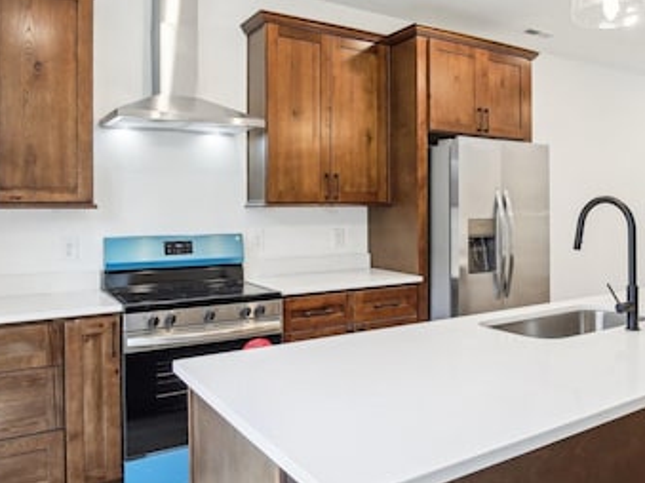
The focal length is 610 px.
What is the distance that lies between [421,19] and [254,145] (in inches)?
62.1

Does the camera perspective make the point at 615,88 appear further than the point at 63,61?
Yes

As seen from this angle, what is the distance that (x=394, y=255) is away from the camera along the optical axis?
383 cm

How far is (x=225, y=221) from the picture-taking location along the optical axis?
142 inches

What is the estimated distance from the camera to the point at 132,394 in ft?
9.31

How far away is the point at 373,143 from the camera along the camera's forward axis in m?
3.75

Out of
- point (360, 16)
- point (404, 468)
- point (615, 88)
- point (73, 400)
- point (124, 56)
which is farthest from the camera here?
point (615, 88)

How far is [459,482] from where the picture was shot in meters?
1.41

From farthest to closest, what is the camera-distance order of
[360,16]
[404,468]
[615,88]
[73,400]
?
1. [615,88]
2. [360,16]
3. [73,400]
4. [404,468]

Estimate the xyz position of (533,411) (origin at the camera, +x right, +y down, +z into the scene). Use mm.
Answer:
(430, 344, 1223)

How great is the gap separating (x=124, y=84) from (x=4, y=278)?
1109mm

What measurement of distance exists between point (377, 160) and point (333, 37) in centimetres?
79

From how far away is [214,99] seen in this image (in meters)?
3.53

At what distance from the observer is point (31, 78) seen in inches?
112

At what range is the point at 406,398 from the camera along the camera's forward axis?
134 centimetres

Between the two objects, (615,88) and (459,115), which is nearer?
(459,115)

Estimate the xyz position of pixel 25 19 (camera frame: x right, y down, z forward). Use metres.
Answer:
(-1.29, -0.99, 2.82)

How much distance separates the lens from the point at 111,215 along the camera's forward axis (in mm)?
3323

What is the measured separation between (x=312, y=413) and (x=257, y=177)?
2.39 m

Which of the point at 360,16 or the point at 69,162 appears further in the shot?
the point at 360,16

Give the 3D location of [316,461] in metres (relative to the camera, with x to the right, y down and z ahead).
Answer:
(0.00, 0.36, 1.05)

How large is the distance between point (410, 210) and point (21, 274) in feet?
6.72

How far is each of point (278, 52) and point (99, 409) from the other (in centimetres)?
199
